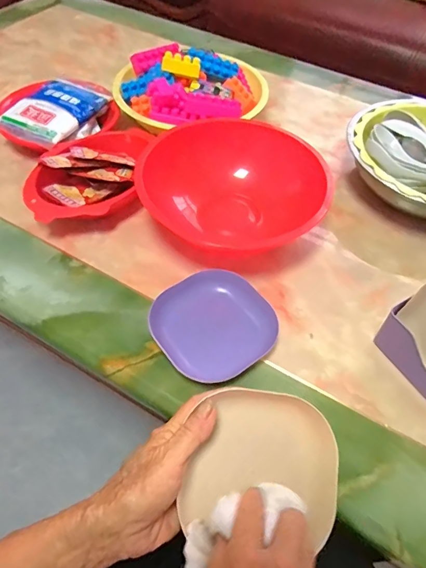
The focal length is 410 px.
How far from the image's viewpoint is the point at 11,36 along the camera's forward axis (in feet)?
3.012

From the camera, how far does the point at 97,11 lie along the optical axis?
106.5cm

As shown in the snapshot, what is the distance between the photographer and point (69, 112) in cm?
64.0

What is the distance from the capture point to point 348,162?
0.686m

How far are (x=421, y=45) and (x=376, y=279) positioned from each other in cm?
108.7

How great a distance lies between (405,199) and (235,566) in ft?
1.567

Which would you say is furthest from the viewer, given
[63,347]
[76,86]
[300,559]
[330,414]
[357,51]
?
[357,51]

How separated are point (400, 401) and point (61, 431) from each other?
2.291 ft

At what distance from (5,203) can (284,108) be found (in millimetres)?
523

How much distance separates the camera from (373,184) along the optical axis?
560 millimetres

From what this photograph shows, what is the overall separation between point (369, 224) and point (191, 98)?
333mm

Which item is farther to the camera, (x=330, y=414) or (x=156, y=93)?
(x=156, y=93)

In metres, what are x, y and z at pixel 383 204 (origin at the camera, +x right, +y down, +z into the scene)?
(0.268, -0.126, 0.641)

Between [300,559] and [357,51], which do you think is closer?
[300,559]

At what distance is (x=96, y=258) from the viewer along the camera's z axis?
0.527 m

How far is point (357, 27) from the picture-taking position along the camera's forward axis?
128.0cm

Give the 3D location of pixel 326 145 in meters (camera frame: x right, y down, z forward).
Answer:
(0.194, -0.237, 0.694)

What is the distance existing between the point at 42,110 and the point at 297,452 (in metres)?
0.606

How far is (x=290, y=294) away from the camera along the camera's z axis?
510mm

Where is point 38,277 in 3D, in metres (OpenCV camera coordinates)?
(-0.217, -0.008, 0.504)

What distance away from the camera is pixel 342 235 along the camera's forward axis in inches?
22.84

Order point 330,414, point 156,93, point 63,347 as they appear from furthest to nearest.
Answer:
point 156,93
point 63,347
point 330,414

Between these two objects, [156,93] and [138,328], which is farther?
[156,93]
